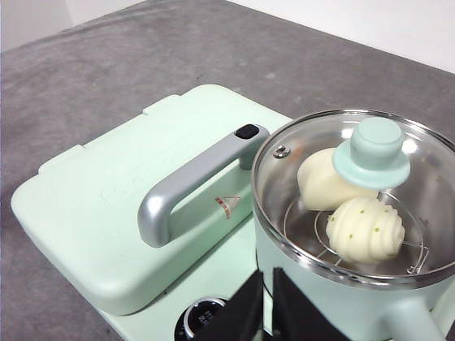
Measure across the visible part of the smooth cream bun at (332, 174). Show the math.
Actual size ≈ 4.7 cm
Edges: (325, 149), (341, 204)
Size in pixels = √((341 − 325)² + (204 − 149)²) = 57 px
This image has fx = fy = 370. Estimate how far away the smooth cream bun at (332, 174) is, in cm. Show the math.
Depth = focal length × actual size / size in pixels = 370 × 4.7 / 57 = 30.5 cm
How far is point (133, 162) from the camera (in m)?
0.34
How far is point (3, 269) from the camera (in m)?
0.36
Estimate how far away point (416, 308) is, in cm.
21.3
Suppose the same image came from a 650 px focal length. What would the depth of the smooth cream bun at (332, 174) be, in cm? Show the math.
Depth = focal length × actual size / size in pixels = 650 × 4.7 / 57 = 53.6 cm
